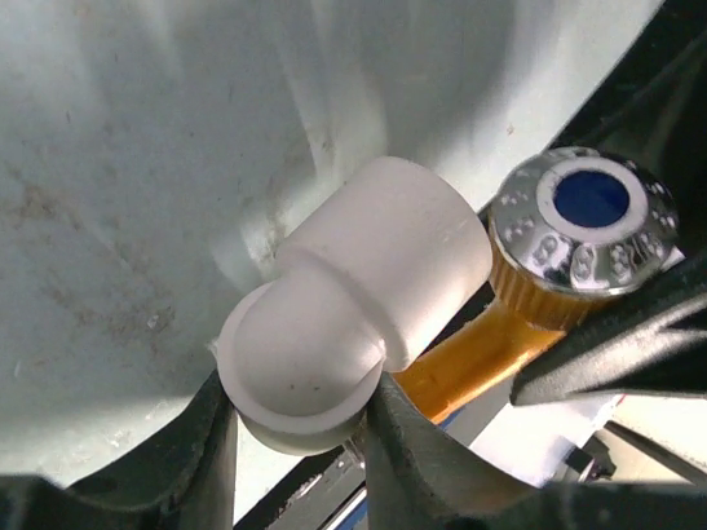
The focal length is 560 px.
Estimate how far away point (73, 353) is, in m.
0.11
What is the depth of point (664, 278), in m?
0.12
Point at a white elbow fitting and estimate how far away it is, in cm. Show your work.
Pixel: (384, 261)
Edge pixels: (244, 420), (450, 186)
Apparent size = √((450 − 244)² + (420 − 186)²) = 312 px
True size ≈ 6.0 cm
Distance from the camera = focal length × true size / apparent size = 560 × 6.0 / 312 = 10.8 cm
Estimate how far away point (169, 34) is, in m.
0.09
